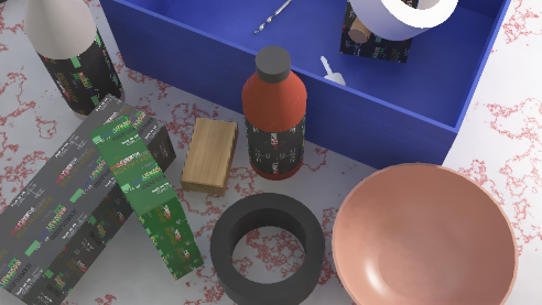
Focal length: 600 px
**Checking: how far is the box at pixel 149,194 from my camera right now in millimeters? Leave out the unit.**
463

**What's the as-the-crow-flies distance from the box at pixel 149,194 to the bowl at pixel 424,250 in millimeters? Leave out the unit.**
295

**Along the viewing direction, how far away is the point at 192,34 in millimeters? Leave out the unit.**
604

**Distance of the point at 345,37 from the lens in millimeters? Leave out the unit.**
702

**Let me know the depth of the bowl at pixel 424,250. I need it in millimeters. Leave out the unit.**
604

